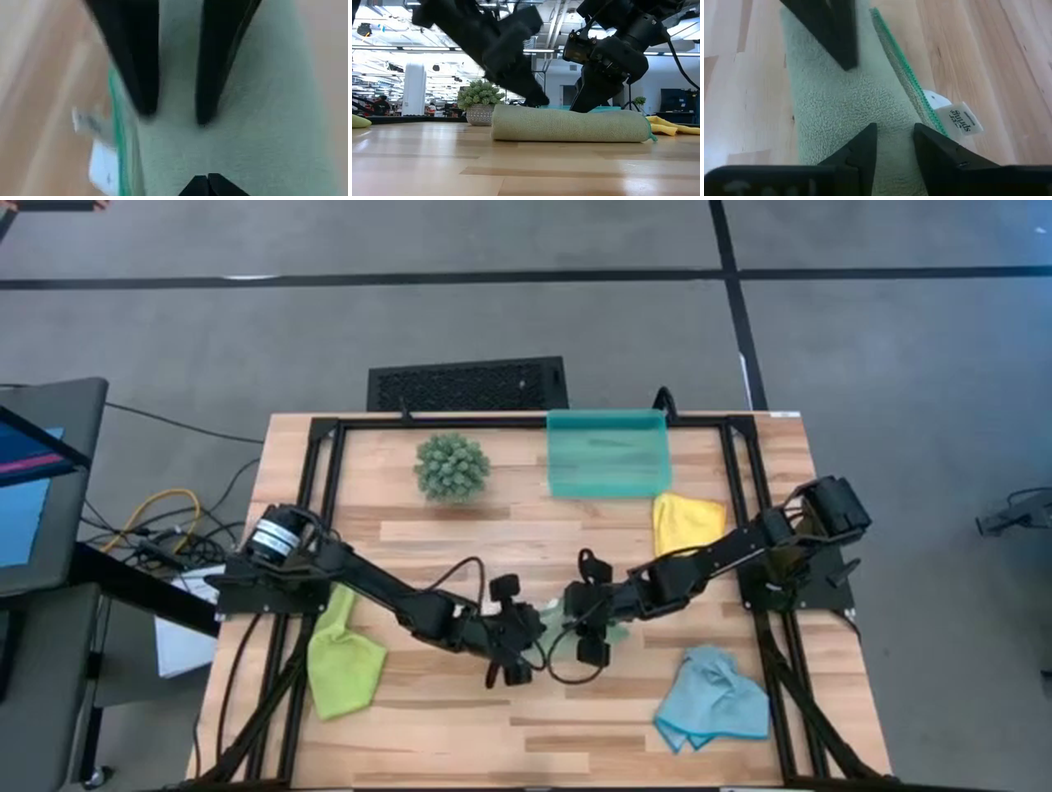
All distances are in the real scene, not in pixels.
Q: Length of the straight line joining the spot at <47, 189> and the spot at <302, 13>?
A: 18.1 cm.
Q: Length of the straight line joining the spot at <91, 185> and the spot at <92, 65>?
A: 7.9 cm.
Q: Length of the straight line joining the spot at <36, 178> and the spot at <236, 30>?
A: 12.4 cm.
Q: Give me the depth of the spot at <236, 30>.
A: 11.2 cm.
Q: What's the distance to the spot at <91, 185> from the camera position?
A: 15.8 cm.
